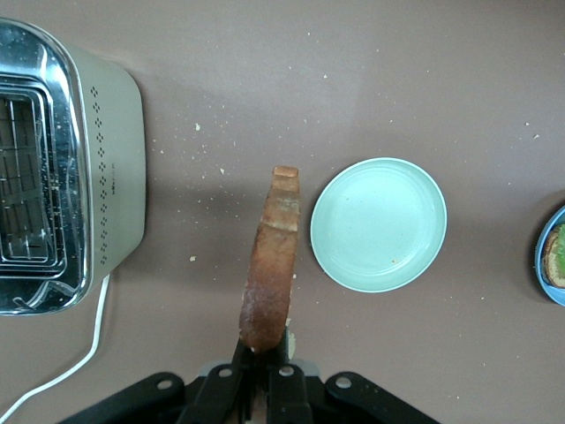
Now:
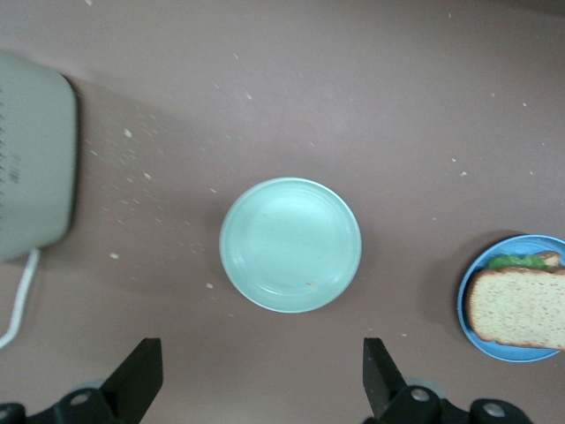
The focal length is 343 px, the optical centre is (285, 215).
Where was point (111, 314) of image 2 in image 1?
[193, 319]
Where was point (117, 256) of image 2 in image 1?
[196, 258]
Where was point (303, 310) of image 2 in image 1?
[391, 288]
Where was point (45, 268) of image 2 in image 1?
[118, 280]
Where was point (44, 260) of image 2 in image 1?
[116, 272]
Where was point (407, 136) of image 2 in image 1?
[483, 103]
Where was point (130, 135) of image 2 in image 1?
[200, 129]
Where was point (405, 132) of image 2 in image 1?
[481, 100]
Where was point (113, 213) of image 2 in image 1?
[188, 214]
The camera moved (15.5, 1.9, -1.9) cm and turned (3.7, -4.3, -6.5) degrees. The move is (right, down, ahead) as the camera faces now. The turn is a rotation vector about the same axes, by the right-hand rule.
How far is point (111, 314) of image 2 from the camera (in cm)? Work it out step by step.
Match in image 1: (193, 319)
Lens distortion: small
Corrected for the turn = (193, 319) rotated by (-3.7, 4.3, 6.5) degrees = (206, 332)
Parallax in x = 206 - 111 = 95 px
Pixels from centre = 206 - 285 = -79 px
Depth = (focal length * move right - pixels from centre * move ahead) / parallax = (343 * 15.5 - (-79) * (-1.9)) / 95 = (5316.5 - 150.1) / 95 = 5166.4 / 95 = 54.4 cm
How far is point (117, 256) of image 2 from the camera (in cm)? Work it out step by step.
Match in image 1: (196, 258)
Lens distortion: small
Corrected for the turn = (196, 258) rotated by (-3.7, 4.3, 6.5) degrees = (217, 271)
Parallax in x = 217 - 117 = 100 px
Pixels from centre = 217 - 285 = -68 px
Depth = (focal length * move right - pixels from centre * move ahead) / parallax = (343 * 15.5 - (-68) * (-1.9)) / 100 = (5316.5 - 129.2) / 100 = 5187.3 / 100 = 51.9 cm
